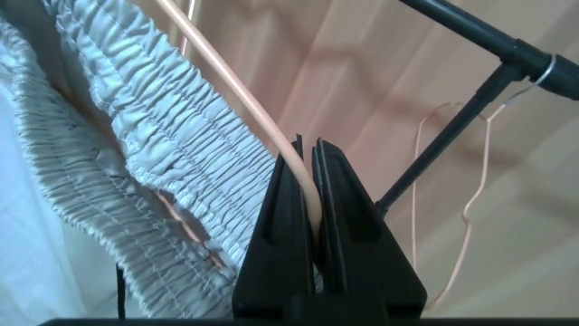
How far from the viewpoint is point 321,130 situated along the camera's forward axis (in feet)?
2.494

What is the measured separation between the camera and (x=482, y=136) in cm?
64.5

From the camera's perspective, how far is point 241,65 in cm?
73.7

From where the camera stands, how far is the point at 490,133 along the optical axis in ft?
2.091
